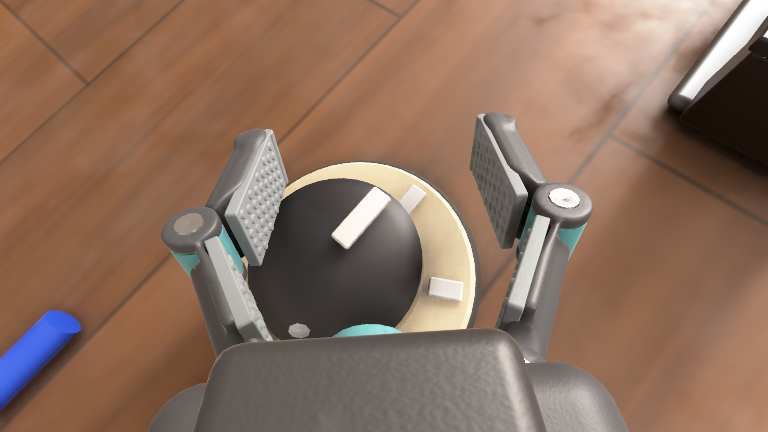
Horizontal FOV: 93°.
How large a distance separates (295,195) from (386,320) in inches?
2.33

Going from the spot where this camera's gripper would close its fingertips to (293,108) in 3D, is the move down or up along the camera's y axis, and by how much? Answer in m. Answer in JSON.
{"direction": "up", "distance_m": 0.039}

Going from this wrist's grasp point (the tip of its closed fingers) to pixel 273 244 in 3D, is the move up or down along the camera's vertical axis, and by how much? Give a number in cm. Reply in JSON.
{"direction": "down", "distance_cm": 3.1}

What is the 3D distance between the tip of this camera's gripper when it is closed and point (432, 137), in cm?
6.1

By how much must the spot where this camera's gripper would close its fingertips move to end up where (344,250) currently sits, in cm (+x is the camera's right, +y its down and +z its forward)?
(-1.1, 3.2, -0.5)

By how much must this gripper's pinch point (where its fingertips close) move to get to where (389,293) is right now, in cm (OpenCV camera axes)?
(0.5, 4.6, -1.1)

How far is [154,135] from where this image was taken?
0.688 feet

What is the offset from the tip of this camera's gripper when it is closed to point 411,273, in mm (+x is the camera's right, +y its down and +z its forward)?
(13, 40, -8)

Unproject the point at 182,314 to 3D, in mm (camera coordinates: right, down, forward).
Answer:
(-96, 47, 174)

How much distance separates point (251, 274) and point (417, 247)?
6.2 cm

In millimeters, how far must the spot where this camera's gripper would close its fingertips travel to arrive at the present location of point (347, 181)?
15

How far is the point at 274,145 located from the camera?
13.3cm

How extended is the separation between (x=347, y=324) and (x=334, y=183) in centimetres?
5.3

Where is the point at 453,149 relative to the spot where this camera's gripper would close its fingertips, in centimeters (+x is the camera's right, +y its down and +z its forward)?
(3.7, -1.3, 4.7)

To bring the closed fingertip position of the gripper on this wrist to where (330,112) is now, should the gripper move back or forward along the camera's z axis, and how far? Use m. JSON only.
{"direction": "forward", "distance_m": 0.064}

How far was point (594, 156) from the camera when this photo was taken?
17.1cm

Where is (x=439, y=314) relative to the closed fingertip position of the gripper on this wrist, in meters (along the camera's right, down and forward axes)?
(0.026, 0.060, 0.014)

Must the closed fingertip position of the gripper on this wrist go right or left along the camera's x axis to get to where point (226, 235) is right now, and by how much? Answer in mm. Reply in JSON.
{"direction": "left", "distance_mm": 42}

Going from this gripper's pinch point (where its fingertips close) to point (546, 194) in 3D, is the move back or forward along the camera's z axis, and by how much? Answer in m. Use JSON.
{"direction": "back", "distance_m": 0.036}

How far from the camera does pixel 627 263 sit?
6.10 inches
